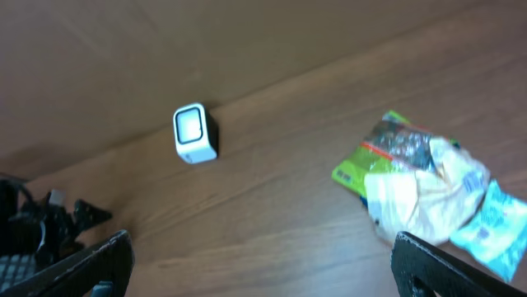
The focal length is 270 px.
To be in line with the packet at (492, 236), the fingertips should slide 12.7 in right.
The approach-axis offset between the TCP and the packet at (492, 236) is 8.5 in.
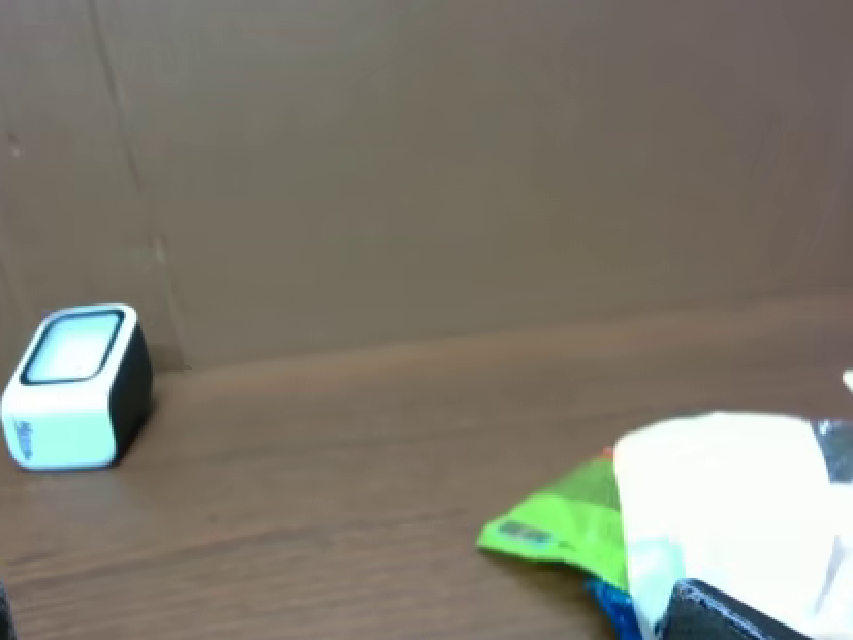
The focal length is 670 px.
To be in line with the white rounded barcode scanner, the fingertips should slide 7.6 in left.
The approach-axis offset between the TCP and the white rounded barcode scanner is 14.3 in.
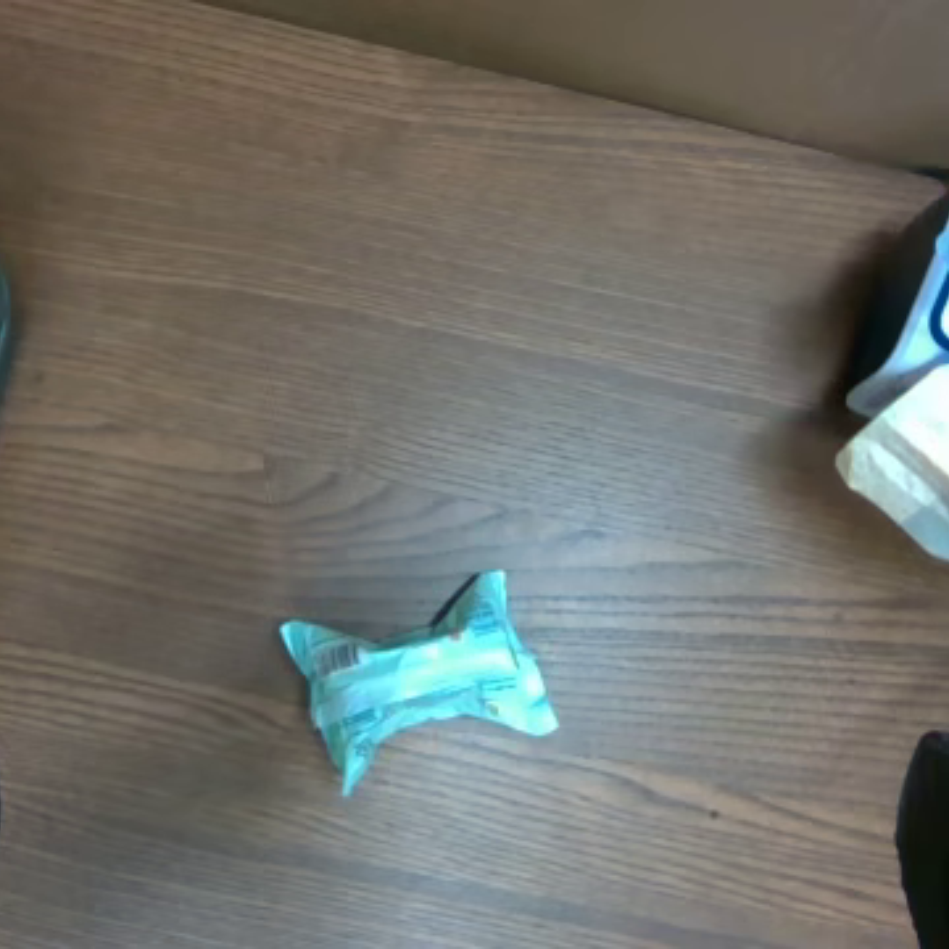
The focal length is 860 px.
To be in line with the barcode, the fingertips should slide 1.9 in left.
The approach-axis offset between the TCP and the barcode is 10.2 in.
